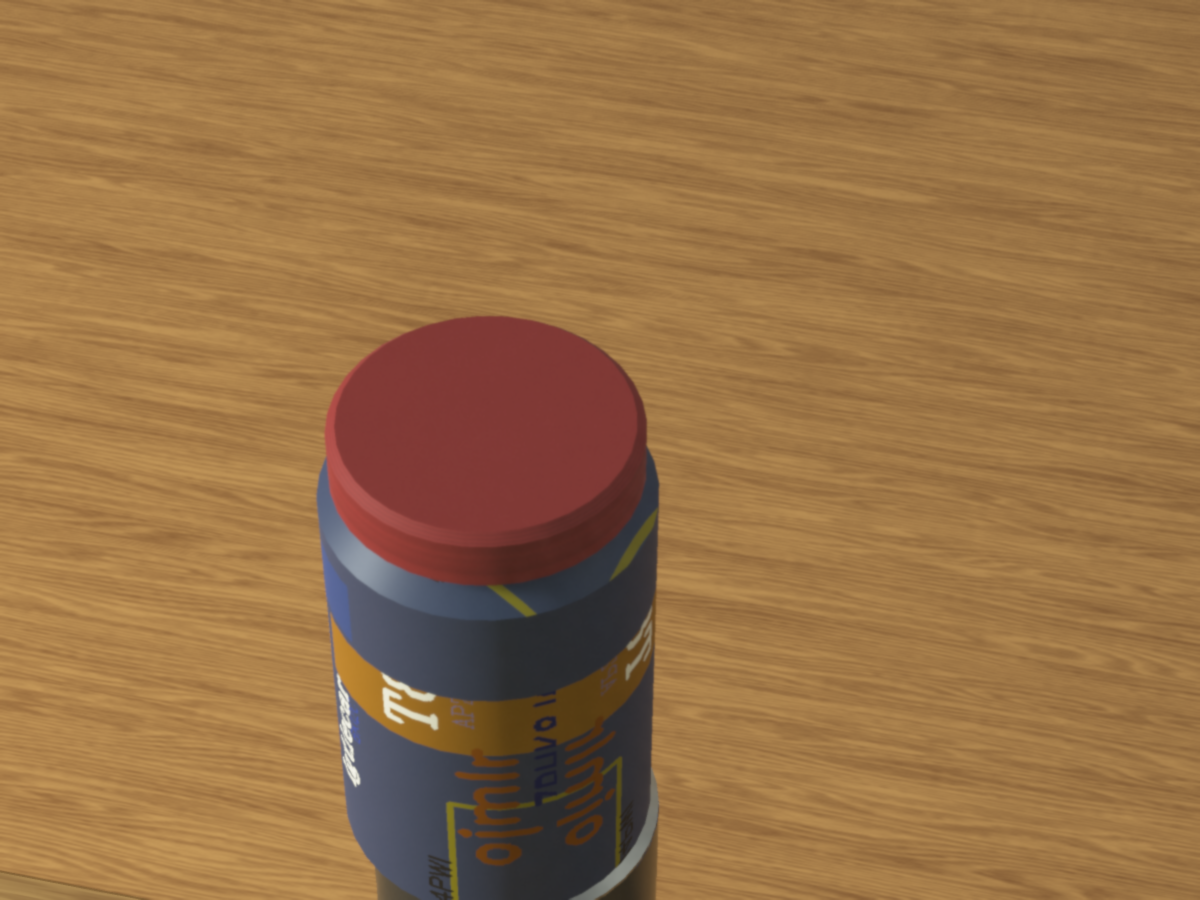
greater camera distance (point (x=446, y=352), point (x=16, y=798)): point (x=16, y=798)
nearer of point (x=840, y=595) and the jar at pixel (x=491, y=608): jar at pixel (x=491, y=608)
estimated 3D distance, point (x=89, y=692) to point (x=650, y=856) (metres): 1.2
